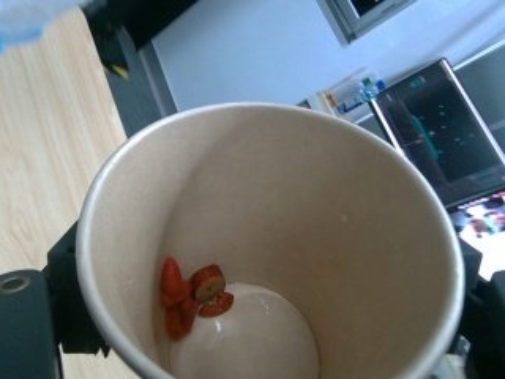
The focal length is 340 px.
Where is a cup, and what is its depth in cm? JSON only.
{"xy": [325, 206], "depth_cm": 10.7}
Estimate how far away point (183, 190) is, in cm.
10.8
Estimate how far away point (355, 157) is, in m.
0.092
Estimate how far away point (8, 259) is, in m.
0.315
